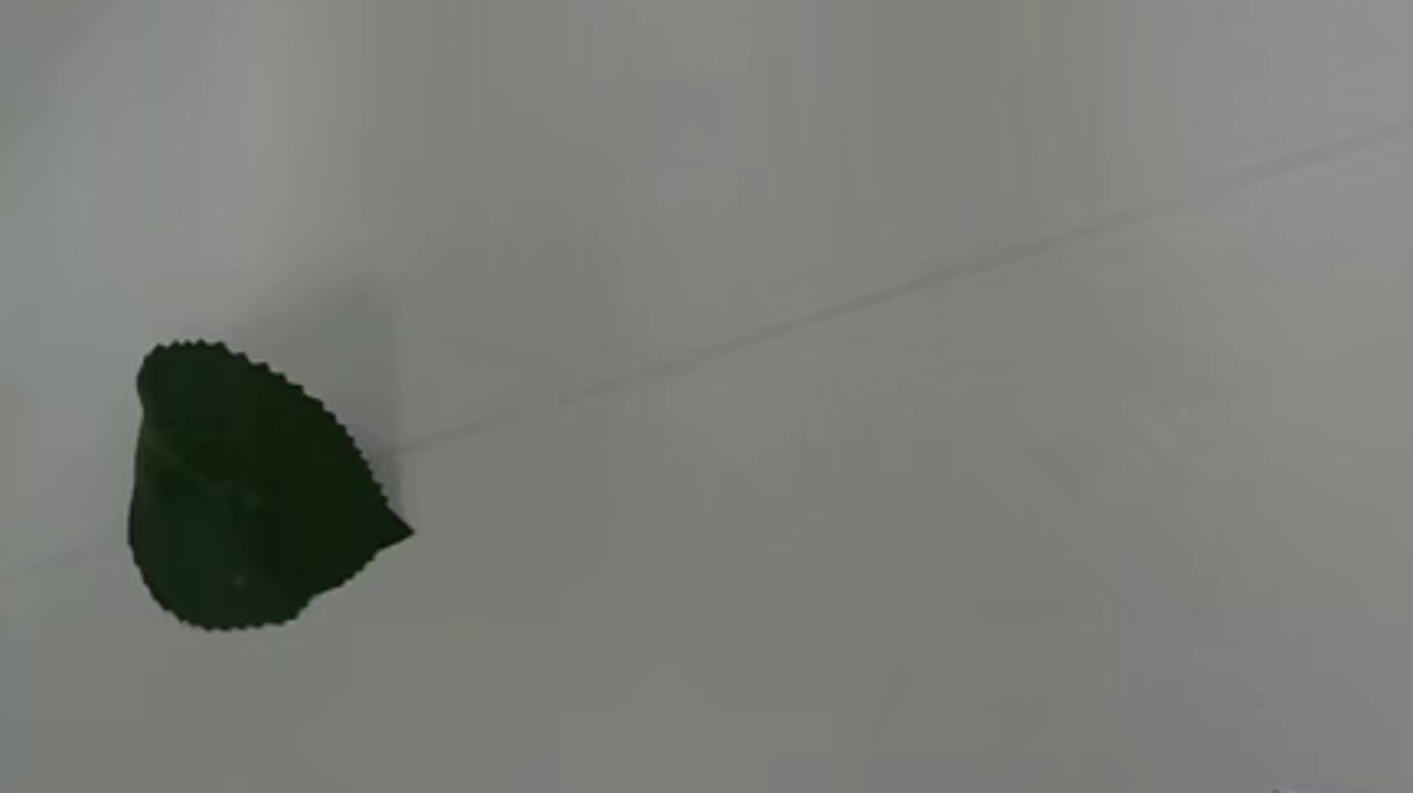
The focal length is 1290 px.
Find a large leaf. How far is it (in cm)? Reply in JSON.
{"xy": [236, 487], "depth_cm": 39.1}
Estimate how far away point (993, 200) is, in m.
0.39
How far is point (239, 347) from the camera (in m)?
0.43
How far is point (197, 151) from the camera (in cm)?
48.1
